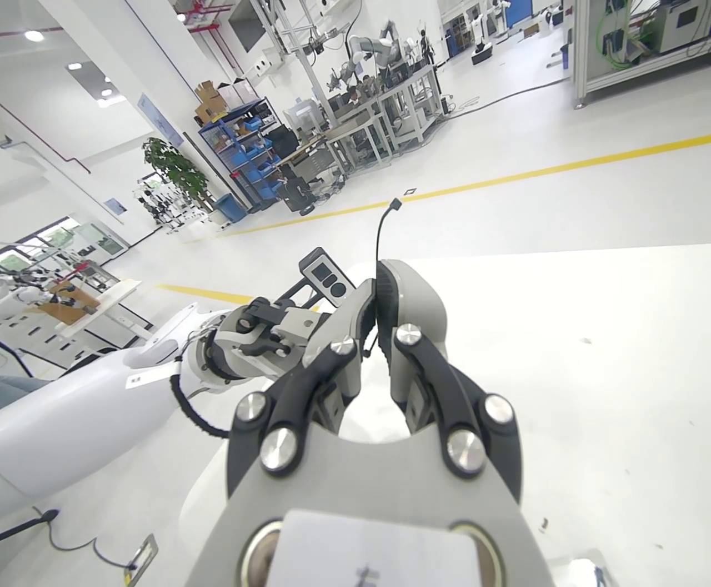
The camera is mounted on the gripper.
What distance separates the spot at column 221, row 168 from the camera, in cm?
454.2 cm
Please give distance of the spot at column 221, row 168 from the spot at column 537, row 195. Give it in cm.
506.7 cm
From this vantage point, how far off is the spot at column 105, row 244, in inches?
210.9 in
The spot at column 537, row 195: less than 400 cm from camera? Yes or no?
yes
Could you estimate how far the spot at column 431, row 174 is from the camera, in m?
2.788 m
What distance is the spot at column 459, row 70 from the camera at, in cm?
504.7 cm
